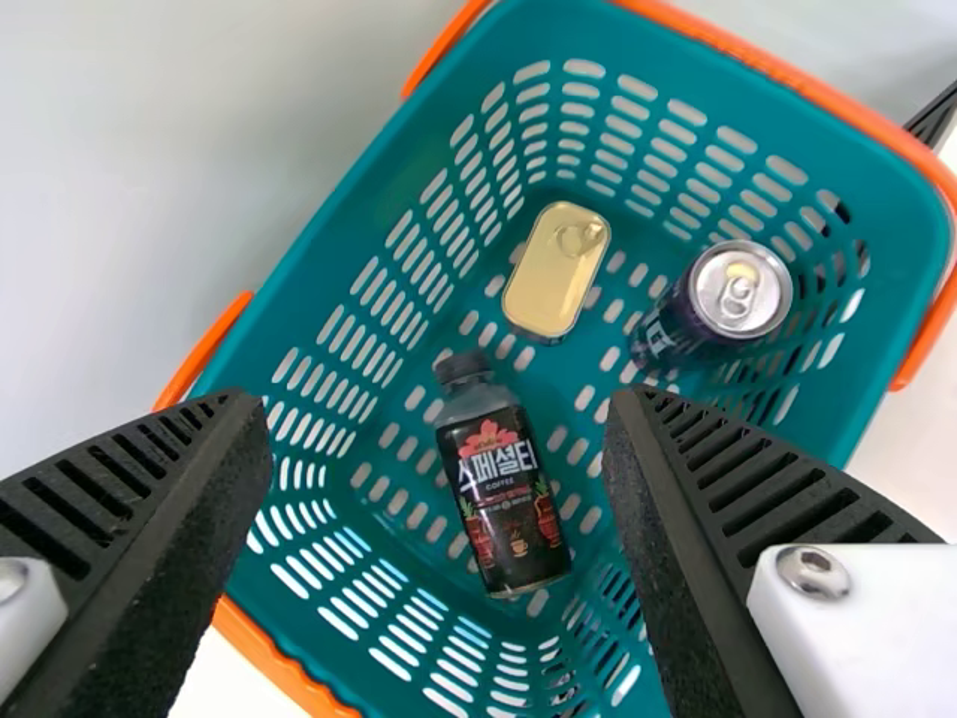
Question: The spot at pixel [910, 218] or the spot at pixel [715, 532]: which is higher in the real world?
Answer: It's the spot at pixel [715, 532].

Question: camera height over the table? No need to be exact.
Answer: The camera is at 377 mm.

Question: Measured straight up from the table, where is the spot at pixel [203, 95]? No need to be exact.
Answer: Its height is 0 mm.

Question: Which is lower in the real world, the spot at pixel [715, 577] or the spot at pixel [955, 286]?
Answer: It's the spot at pixel [955, 286].

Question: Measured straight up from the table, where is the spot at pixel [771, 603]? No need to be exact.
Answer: It's 308 mm up.

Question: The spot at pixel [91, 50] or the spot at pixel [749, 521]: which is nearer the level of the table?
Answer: The spot at pixel [91, 50] is lower.

